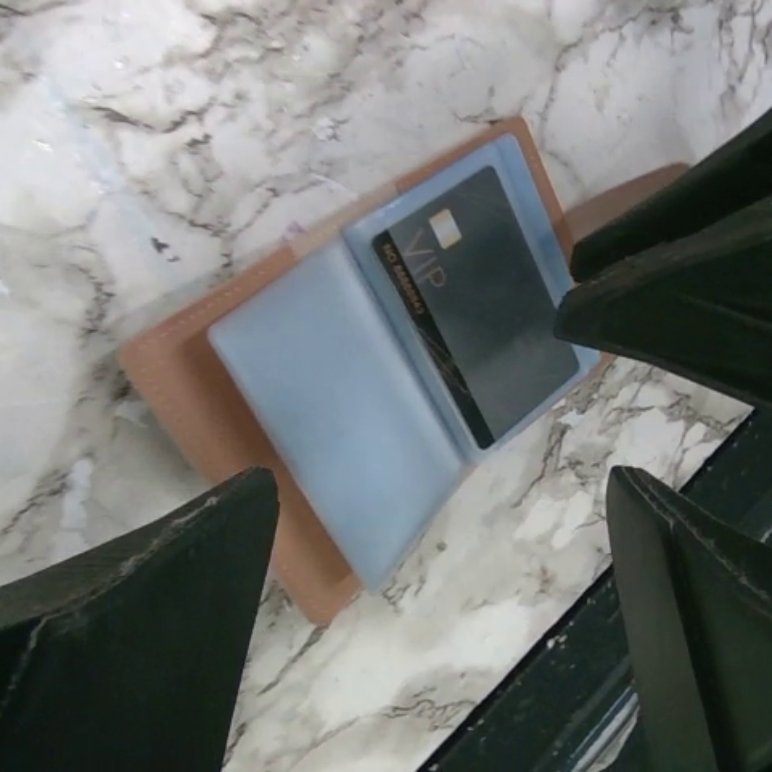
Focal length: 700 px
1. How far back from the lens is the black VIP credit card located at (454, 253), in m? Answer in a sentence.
Along the camera's viewing axis, the black VIP credit card located at (454, 253) is 0.232 meters out.
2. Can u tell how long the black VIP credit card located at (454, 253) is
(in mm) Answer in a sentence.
From one end to the other, the black VIP credit card located at (454, 253) is roughly 85 millimeters.
